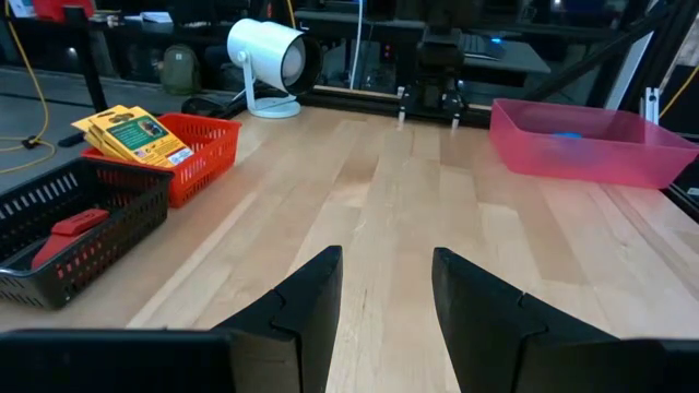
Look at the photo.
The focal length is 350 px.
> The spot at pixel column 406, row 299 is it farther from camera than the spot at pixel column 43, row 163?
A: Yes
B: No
B
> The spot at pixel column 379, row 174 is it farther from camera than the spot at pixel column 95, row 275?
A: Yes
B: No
A
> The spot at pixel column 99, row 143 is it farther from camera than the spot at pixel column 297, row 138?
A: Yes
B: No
B
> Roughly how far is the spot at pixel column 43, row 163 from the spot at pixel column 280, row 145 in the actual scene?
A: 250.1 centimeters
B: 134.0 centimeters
A
